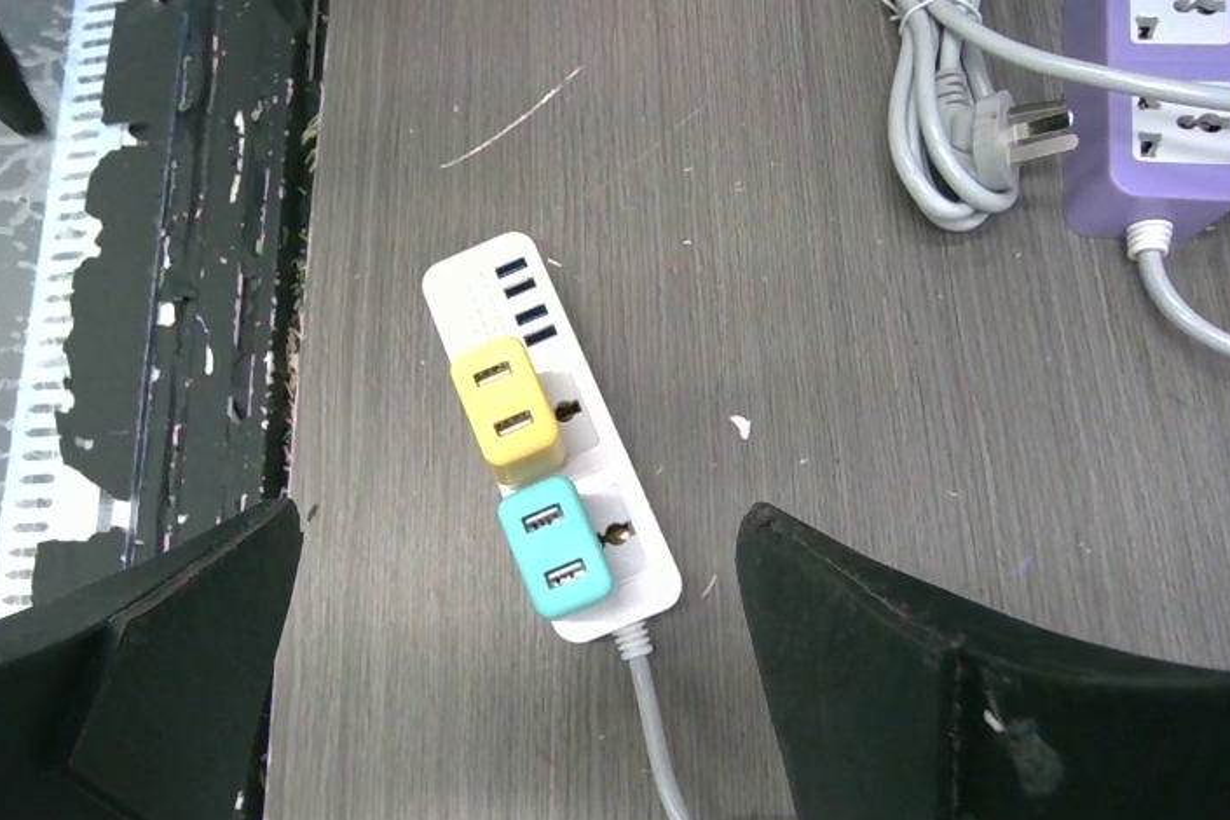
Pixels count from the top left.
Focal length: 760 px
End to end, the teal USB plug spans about 0.040 m.
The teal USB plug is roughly 0.026 m across.
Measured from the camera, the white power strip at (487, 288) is 0.299 m away.
